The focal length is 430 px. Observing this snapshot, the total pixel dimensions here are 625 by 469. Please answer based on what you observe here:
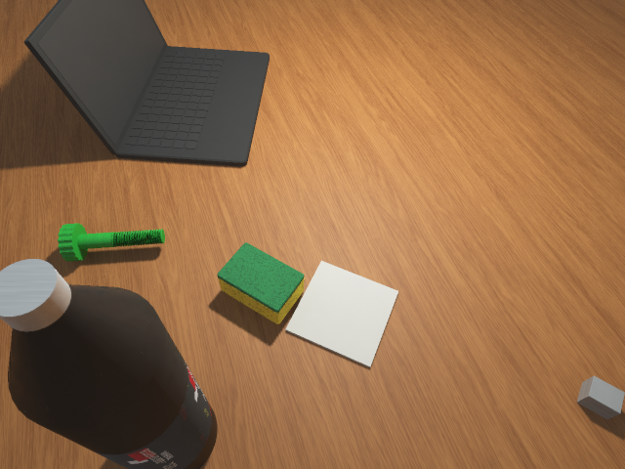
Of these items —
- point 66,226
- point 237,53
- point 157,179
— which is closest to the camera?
point 66,226

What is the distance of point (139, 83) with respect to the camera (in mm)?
744

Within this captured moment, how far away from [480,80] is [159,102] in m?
0.599

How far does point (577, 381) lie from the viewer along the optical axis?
0.495m

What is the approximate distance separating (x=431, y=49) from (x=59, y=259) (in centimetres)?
78.3

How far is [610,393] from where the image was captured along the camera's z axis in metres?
0.464

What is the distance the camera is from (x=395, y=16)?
97.0 cm

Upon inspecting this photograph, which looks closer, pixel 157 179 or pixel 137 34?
pixel 157 179

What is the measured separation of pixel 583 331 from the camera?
0.532 metres

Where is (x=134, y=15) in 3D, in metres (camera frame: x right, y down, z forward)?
(-0.307, -0.377, 0.746)

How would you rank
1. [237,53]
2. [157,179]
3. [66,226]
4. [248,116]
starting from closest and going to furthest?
[66,226] → [157,179] → [248,116] → [237,53]

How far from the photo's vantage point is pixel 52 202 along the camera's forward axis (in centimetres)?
62.3

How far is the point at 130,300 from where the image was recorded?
0.263m

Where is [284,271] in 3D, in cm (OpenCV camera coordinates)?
(-3.4, 4.4, 52.3)

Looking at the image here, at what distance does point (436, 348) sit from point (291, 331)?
172mm

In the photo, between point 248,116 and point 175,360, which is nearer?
point 175,360

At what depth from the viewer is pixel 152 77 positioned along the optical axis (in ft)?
2.580

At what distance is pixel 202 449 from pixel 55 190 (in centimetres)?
44.8

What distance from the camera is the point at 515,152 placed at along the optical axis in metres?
0.718

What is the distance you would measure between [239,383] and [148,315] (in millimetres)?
245

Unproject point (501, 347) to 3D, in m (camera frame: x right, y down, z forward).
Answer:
(0.225, 0.135, 0.517)

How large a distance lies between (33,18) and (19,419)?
846mm
